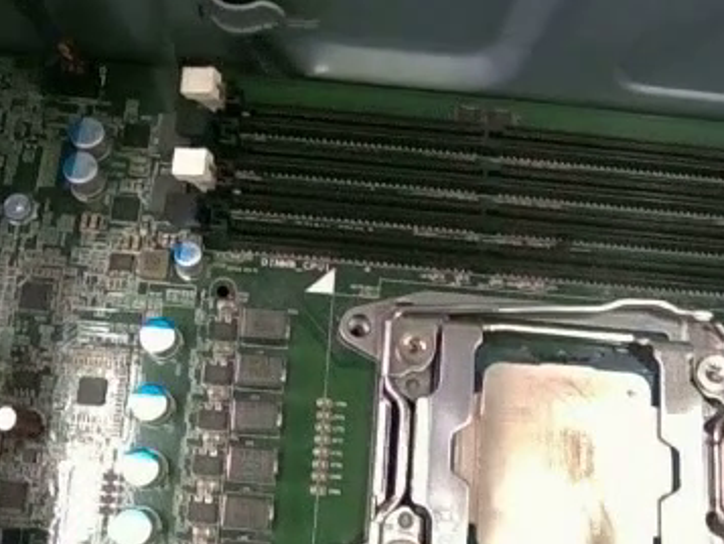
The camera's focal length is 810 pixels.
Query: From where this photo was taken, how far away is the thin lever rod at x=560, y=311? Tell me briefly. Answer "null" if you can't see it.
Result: The camera is separated from the thin lever rod at x=560, y=311 by 0.188m.
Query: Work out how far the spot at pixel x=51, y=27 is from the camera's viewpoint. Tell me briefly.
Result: The estimated depth of the spot at pixel x=51, y=27 from the camera is 0.179m.
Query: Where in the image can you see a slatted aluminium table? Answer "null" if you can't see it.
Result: null
